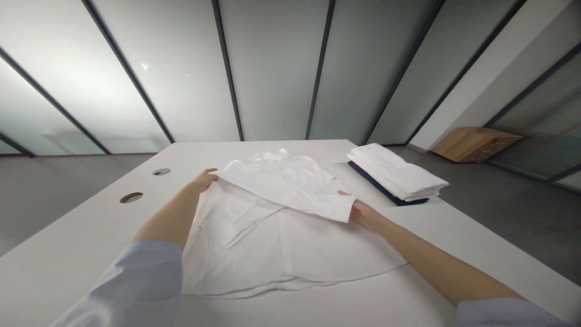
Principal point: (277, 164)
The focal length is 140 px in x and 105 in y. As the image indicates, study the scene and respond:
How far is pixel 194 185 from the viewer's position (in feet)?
1.332

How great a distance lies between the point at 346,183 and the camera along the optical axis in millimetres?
555

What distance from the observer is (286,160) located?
714 mm

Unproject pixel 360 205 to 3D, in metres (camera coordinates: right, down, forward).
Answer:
(0.207, 0.136, 0.353)

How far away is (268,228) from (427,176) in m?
0.513

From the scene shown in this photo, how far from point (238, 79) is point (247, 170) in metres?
1.615

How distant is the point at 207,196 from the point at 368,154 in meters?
0.641

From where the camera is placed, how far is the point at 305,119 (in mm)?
2020

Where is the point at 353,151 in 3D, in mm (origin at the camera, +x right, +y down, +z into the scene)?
(340, -79, 633)

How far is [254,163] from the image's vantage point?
69.0cm

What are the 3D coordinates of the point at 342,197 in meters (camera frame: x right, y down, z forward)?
(0.188, 0.128, 0.412)

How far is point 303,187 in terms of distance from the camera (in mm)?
525

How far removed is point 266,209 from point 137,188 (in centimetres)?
53.7

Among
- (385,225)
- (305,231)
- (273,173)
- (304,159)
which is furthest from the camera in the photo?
(304,159)

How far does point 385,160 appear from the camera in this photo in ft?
1.700

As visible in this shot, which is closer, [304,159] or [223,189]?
[223,189]

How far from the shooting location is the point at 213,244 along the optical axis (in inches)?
13.73

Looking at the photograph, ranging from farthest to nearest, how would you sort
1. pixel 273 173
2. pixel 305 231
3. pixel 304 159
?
pixel 304 159, pixel 273 173, pixel 305 231

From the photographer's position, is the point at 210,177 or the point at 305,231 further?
the point at 210,177

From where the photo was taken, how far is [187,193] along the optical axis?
374mm

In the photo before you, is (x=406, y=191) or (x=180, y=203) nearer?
(x=180, y=203)

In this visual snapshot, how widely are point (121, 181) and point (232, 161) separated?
0.476 metres

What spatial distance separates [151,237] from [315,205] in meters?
0.362
